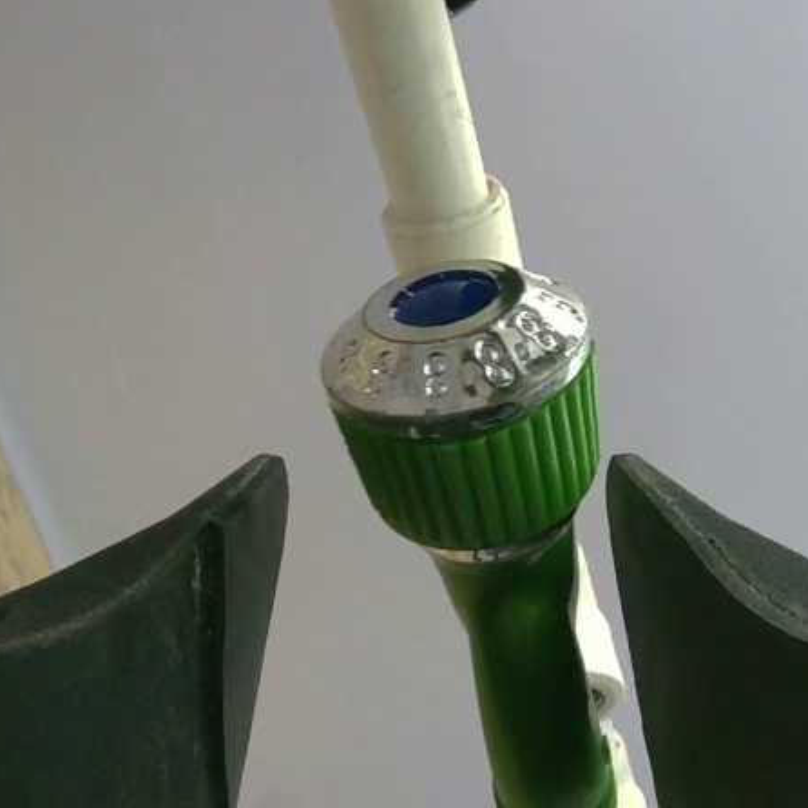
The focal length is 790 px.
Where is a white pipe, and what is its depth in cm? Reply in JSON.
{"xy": [448, 220], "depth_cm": 19.7}
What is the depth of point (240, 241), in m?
0.627
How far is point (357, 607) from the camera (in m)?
0.698
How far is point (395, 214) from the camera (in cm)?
20.2
